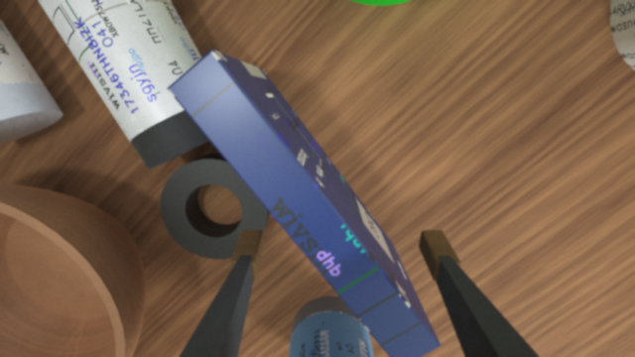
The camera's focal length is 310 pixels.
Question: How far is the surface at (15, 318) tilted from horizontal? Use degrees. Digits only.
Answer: 59

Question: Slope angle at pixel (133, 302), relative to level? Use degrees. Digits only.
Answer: 78

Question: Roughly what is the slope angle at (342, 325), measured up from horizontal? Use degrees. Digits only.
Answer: 90

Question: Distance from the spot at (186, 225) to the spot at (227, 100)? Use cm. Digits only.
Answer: 10.9

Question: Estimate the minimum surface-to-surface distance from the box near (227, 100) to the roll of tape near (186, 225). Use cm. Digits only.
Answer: 2.0

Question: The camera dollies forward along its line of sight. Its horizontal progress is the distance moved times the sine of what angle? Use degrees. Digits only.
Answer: 15

